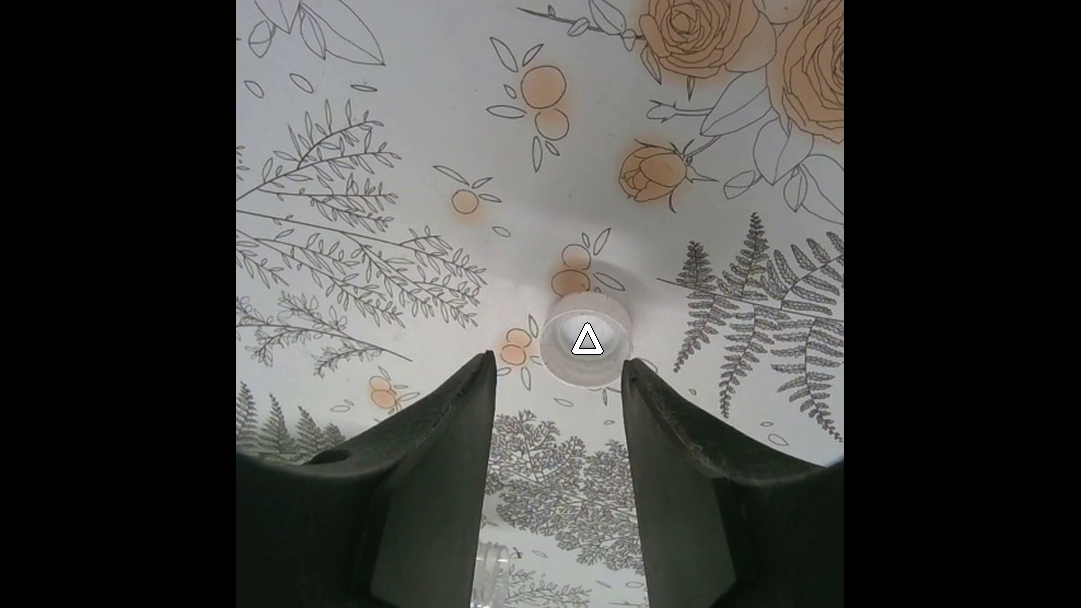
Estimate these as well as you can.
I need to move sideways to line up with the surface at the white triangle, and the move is 0.010 m right.
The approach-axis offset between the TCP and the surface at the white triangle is 0.019 m.
